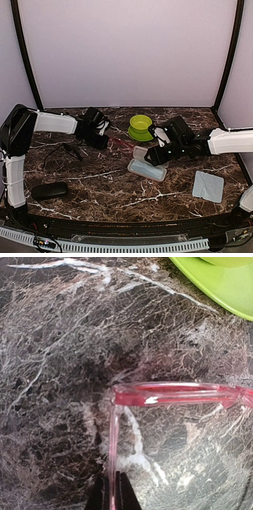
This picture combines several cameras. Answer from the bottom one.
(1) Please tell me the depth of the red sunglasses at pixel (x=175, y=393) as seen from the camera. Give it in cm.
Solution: 11.5 centimetres
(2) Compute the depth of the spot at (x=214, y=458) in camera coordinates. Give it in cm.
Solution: 11.8 centimetres
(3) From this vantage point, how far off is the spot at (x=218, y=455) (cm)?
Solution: 11.9 centimetres
